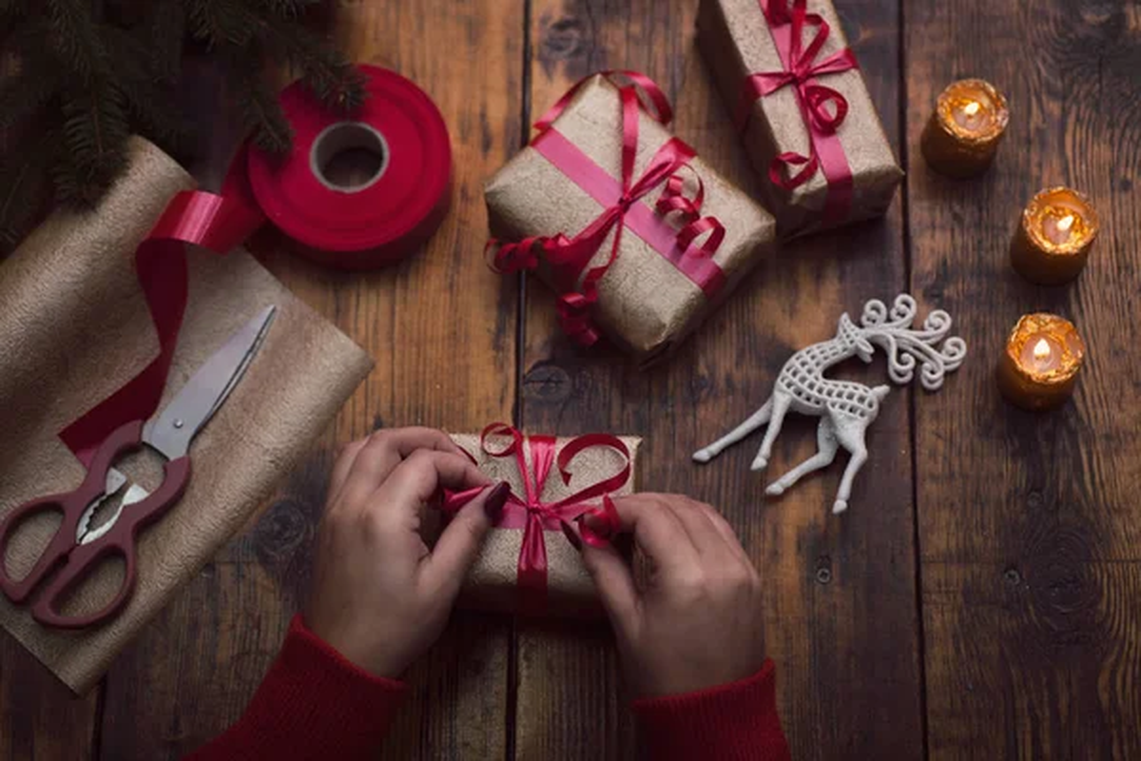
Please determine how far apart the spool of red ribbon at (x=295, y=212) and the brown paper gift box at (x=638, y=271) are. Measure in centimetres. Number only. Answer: 21.9
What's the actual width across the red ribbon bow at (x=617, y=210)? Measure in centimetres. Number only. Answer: 13.5
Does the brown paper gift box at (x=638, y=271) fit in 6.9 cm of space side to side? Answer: No
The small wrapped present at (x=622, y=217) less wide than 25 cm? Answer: Yes
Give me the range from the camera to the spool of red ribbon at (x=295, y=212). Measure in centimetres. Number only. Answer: 105.8
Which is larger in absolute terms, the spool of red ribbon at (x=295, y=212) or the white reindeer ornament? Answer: spool of red ribbon
